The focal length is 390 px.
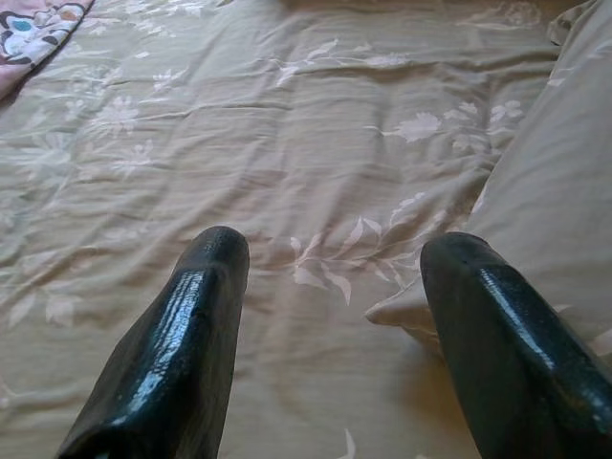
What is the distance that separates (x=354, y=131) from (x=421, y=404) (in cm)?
34.8

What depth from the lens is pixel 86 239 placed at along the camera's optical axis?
16.89 inches

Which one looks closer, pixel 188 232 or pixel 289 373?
pixel 289 373

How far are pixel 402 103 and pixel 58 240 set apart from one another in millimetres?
477

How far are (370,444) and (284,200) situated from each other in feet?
0.871

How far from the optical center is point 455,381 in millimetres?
88

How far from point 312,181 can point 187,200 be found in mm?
151

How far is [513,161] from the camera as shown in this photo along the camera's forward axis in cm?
38.7

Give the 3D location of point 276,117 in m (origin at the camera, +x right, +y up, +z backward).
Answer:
(-0.048, 0.155, -0.545)

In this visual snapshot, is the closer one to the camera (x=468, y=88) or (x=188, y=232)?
(x=188, y=232)

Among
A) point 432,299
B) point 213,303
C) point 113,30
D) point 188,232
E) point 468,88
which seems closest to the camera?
point 213,303

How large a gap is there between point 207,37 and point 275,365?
0.591 m

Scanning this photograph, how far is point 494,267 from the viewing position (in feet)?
0.251

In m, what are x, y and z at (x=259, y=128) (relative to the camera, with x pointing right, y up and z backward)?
(-0.071, 0.135, -0.532)

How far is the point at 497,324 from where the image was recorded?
0.219ft

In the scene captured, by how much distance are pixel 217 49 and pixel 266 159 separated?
0.290 m

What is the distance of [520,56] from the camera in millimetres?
592

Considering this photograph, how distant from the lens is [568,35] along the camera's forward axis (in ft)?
1.841

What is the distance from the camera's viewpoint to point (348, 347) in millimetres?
345

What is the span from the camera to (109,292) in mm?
389

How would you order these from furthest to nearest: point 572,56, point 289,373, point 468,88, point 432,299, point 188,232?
point 468,88, point 572,56, point 188,232, point 289,373, point 432,299

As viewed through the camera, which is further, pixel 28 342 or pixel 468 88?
pixel 468 88

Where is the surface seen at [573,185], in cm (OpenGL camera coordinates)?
(21.7, 3.4, -31.3)
